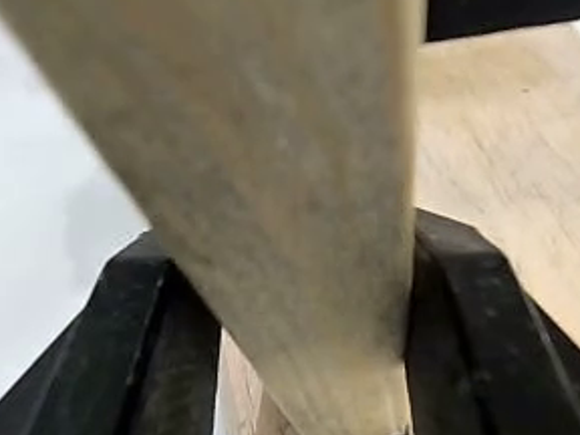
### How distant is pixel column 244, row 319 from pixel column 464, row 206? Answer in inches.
4.8 inches

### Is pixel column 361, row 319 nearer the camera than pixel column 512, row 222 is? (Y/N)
Y

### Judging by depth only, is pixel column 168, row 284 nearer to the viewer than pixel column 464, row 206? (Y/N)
Y

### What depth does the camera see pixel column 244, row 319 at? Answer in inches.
2.9 inches

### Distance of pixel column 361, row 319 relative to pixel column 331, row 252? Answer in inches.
0.6 inches

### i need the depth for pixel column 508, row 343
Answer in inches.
2.4 inches

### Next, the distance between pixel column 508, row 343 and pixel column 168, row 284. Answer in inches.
1.5 inches

